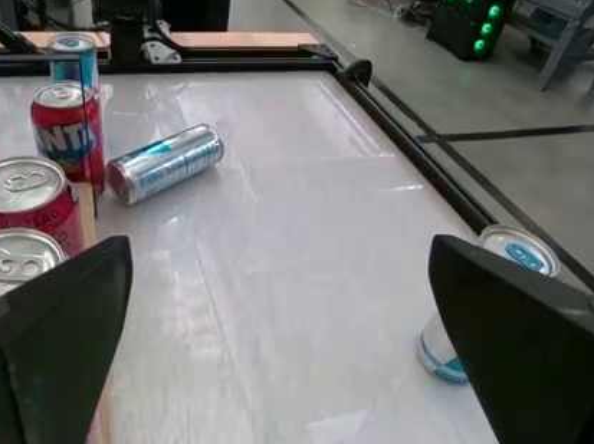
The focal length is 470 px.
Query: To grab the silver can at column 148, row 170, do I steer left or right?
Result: Left
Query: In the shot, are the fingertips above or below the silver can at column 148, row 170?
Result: Below
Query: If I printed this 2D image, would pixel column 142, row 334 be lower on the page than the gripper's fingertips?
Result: Yes
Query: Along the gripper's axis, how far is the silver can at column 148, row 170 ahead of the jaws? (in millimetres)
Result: Approximately 374 mm
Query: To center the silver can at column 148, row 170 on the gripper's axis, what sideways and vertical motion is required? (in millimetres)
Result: Left: 104 mm, then down: 104 mm
